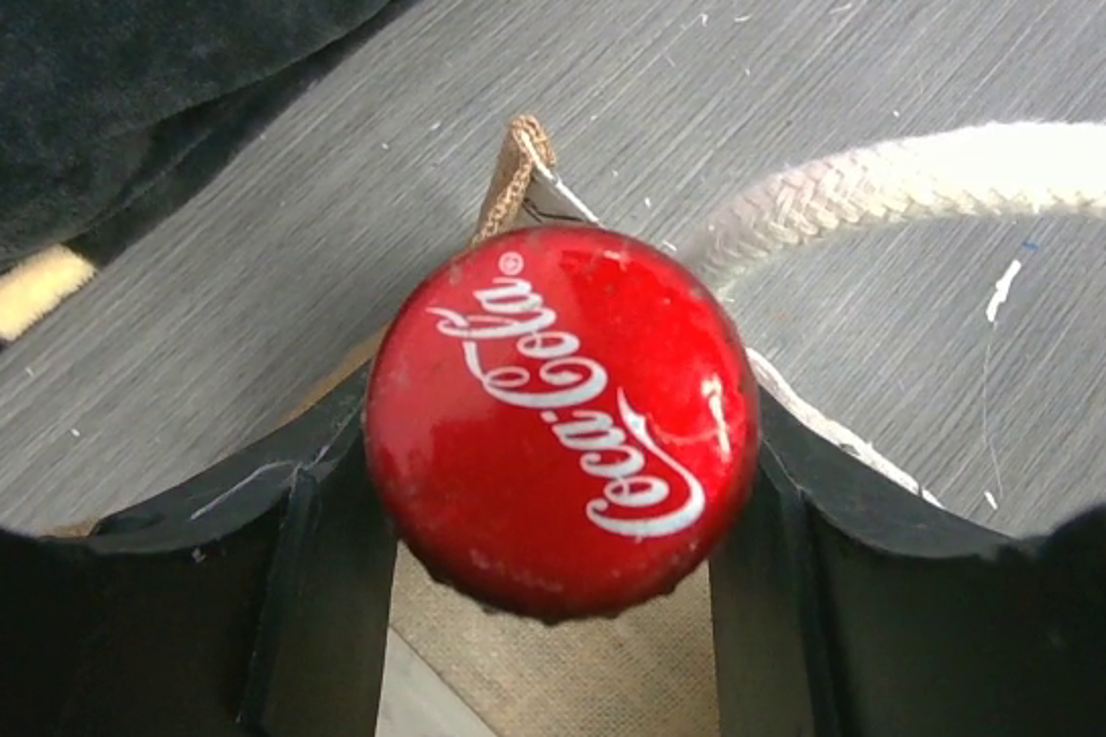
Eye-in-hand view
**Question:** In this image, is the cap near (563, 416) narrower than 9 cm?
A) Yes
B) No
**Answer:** A

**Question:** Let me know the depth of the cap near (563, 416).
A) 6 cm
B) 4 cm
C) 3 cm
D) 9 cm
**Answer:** D

